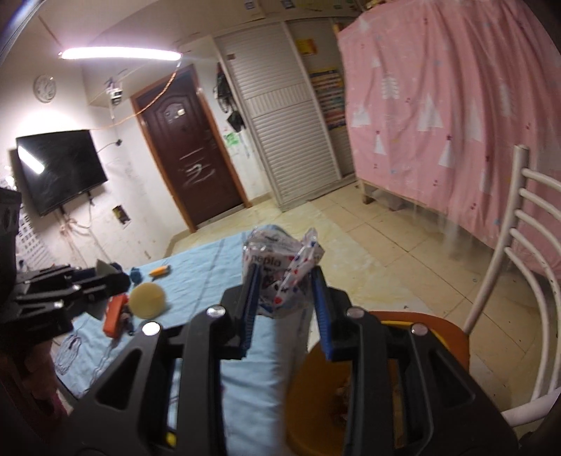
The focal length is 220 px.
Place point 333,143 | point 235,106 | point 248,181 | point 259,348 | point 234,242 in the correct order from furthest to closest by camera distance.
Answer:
1. point 248,181
2. point 333,143
3. point 235,106
4. point 234,242
5. point 259,348

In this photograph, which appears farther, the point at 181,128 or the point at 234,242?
the point at 181,128

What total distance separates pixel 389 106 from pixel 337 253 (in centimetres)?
106.0

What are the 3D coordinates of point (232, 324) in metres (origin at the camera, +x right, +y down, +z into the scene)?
(-0.020, 0.040, 0.075)

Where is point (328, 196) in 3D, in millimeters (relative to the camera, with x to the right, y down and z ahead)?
(476, -259, 2266)

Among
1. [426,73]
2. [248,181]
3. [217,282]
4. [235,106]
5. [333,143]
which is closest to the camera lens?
[217,282]

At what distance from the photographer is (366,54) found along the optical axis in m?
1.09

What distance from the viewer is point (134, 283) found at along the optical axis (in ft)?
1.33

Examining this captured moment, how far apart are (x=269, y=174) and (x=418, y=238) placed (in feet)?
4.94

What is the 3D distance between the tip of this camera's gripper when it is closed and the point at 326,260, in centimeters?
135.7

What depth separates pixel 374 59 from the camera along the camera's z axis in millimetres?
1058

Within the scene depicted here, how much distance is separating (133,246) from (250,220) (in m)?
1.32

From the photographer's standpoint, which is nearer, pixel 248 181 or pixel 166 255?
pixel 166 255

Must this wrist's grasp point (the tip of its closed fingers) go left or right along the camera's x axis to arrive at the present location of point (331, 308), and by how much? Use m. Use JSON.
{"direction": "right", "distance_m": 0.018}

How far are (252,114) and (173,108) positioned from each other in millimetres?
1234

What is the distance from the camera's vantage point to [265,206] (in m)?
2.63

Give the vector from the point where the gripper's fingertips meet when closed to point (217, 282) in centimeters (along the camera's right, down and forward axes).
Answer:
(-10.5, 6.0, 18.8)

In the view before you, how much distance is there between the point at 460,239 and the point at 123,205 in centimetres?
274.8

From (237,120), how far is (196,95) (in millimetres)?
976

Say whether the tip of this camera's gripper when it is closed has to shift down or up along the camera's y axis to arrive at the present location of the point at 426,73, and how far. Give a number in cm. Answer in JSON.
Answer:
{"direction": "up", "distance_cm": 83.7}

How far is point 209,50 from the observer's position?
1.76 m

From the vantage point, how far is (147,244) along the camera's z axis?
1995 millimetres

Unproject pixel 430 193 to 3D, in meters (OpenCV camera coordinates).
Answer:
(0.846, -0.162, 1.032)

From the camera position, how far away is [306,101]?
6.392 feet

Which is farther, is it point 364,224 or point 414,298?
point 364,224

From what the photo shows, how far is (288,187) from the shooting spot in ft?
7.39

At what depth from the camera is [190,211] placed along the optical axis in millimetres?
2707
